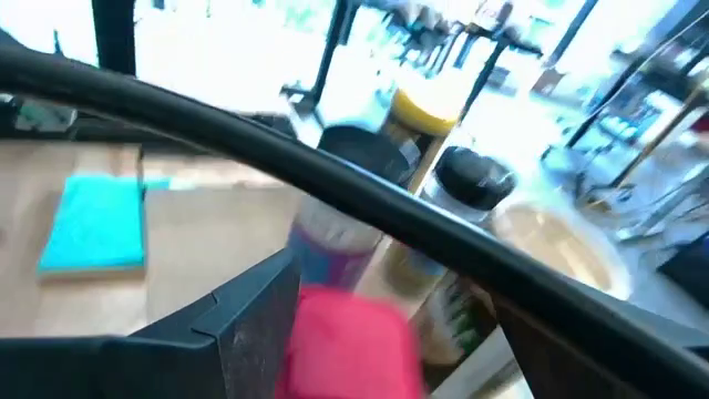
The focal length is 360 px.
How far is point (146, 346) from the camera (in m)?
0.04
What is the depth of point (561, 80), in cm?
352.3
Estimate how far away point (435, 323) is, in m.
0.17
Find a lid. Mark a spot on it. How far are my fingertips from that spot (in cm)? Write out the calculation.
Where the fingertips would meet: at (394, 262), depth: about 10.9 cm
Lid: at (362, 147), depth: about 15.4 cm
Forward = object depth - fingertip depth = 15.4 - 10.9 = 4.5 cm
Right of the fingertips: about -0.9 cm
Down from the fingertips: about -4.1 cm
Straight-line distance = sqrt(forward^2 + right^2 + down^2) = sqrt(4.5^2 + (-0.9)^2 + (-4.1)^2) = 6.2 cm
